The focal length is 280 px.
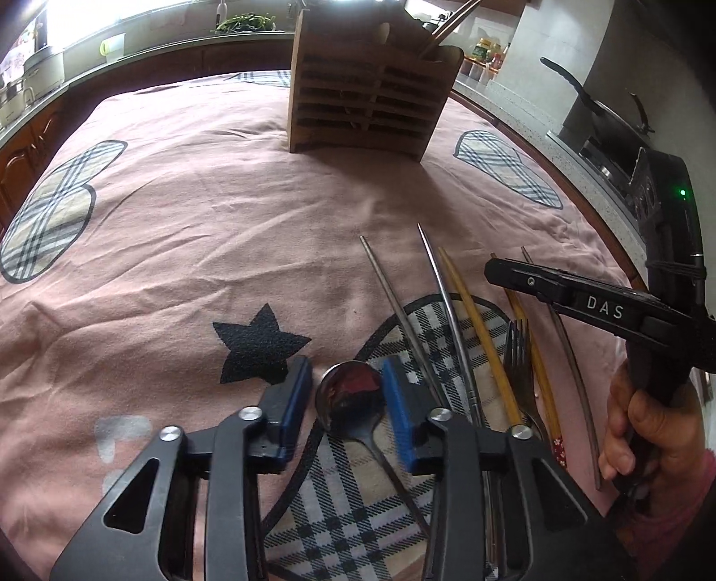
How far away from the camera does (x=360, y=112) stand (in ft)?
0.693

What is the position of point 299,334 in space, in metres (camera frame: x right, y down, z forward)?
(-0.022, 0.020, 0.132)

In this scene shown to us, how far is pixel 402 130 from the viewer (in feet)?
0.770

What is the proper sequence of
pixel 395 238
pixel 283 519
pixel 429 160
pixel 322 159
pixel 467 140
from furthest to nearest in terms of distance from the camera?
pixel 467 140, pixel 429 160, pixel 322 159, pixel 395 238, pixel 283 519

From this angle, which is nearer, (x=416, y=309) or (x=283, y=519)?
(x=283, y=519)

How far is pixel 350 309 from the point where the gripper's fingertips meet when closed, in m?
0.031

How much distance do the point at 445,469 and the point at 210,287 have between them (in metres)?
0.132

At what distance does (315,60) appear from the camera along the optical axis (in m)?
0.161

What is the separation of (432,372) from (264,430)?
0.306 feet

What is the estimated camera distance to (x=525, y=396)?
0.449ft

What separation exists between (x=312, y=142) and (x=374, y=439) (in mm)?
243

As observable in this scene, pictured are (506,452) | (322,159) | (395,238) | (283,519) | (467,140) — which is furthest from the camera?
(467,140)

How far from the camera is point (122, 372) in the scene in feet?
0.321

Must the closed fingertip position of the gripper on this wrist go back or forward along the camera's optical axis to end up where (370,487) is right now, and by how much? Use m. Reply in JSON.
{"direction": "back", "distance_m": 0.031}

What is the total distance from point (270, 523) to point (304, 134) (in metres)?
0.278

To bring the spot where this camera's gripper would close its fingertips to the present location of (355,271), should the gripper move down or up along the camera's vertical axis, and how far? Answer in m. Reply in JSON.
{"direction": "up", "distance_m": 0.047}

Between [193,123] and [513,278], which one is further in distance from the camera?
[193,123]

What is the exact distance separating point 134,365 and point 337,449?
104 mm

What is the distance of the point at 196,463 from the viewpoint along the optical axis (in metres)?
0.062

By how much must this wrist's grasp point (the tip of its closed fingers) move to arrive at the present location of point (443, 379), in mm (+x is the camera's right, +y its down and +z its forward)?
(53, 11, 5)

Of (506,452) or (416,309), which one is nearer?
(506,452)

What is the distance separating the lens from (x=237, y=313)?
0.424ft

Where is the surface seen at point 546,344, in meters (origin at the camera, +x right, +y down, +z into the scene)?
(0.148, 0.038, 0.160)

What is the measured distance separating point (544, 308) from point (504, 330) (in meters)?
0.060

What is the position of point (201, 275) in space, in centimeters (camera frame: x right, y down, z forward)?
(-7.8, -1.0, 13.6)

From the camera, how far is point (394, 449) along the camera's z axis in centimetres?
11.2

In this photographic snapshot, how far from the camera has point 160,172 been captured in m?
0.180
